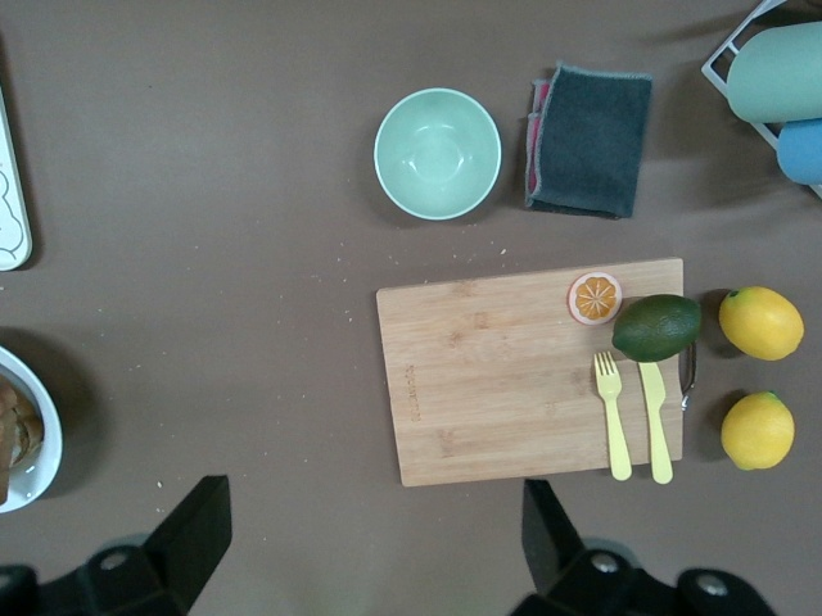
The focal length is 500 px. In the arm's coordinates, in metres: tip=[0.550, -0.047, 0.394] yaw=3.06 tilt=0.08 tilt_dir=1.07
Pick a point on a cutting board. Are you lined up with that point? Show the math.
Cutting board: pixel (514, 386)
Where the gripper would land: (412, 298)
Error right in the image ≈ 0.113 m
Error up in the image ≈ -0.102 m
Image right, in the arm's axes = (cos(yaw), sin(yaw)) = (cos(3.06), sin(3.06)) = (-0.997, 0.082)
Image up, in the arm's axes = (-sin(yaw), cos(yaw)) = (-0.082, -0.997)
Move = error right × image right + error up × image up = 0.113 × (-0.997, 0.082) + (-0.102) × (-0.082, -0.997) = (-0.104, 0.111) m
Target = tip + move = (0.550, -0.047) + (-0.104, 0.111) = (0.446, 0.064) m
Distance to move = √((-0.104)² + 0.111²) = 0.152 m
Lined up (within 0.02 m)? 0.152 ≥ 0.02, so no
